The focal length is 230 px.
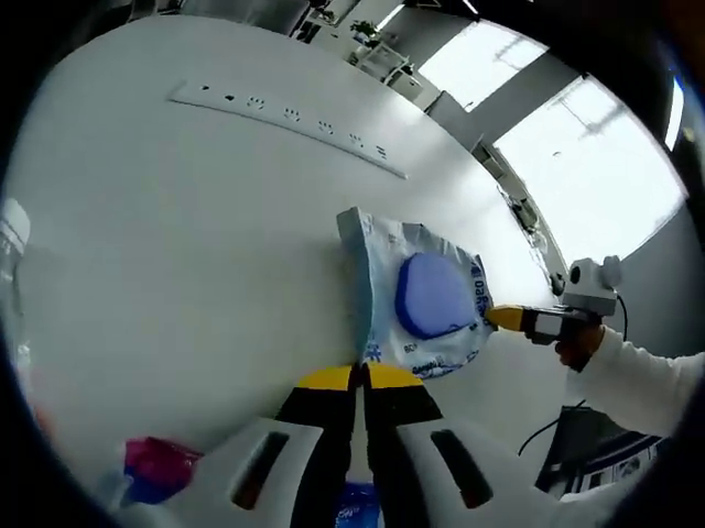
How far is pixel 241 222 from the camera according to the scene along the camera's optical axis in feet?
0.400

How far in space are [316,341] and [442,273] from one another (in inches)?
5.21

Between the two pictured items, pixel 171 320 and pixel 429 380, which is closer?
pixel 171 320

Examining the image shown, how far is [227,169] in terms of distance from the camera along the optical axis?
0.130 metres

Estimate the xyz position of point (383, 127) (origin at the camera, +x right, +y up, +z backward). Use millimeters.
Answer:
(42, 229, -347)

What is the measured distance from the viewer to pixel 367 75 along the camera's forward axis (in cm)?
57.4

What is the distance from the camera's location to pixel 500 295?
0.323m

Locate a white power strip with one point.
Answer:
(293, 114)

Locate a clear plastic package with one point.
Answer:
[379, 286]

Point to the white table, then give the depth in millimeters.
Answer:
[166,243], 88 millimeters

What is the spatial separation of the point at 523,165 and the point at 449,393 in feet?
8.368

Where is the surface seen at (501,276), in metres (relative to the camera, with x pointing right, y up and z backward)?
(0.261, -0.027, -0.369)

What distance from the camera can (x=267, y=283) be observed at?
0.382 feet

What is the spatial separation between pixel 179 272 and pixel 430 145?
54.5 centimetres

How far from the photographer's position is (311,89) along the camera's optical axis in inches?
10.57

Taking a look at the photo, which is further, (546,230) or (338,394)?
(546,230)

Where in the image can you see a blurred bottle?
(14, 237)

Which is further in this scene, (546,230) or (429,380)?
(546,230)

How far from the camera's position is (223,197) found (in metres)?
0.121

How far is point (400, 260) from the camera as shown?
17.9cm

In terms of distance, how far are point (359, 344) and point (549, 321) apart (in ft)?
0.689
